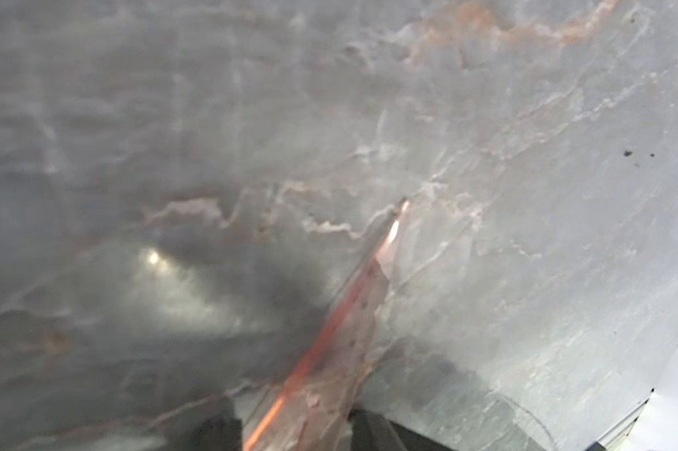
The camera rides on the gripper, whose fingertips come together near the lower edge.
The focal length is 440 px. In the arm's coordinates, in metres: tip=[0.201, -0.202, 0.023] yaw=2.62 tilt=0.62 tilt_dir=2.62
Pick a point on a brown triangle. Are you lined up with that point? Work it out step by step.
Brown triangle: at (341, 340)
Going straight down, the gripper lands at: (265, 409)
Error right in the image ≈ 0.022 m
Error up in the image ≈ 0.008 m
Image right, in the arm's axes = (cos(yaw), sin(yaw)) = (cos(2.62), sin(2.62)) = (-0.867, 0.498)
Image up, in the arm's axes = (-sin(yaw), cos(yaw)) = (-0.498, -0.867)
Move = error right * image right + error up * image up = 0.022 * (-0.867, 0.498) + 0.008 * (-0.498, -0.867) = (-0.023, 0.004) m
Goal = tip + move = (0.201, -0.202) + (-0.023, 0.004) = (0.178, -0.198) m
Length of the move = sqrt((-0.023)^2 + 0.004^2) = 0.023 m
Lined up (within 0.02 m)? 0.023 >= 0.02, so no
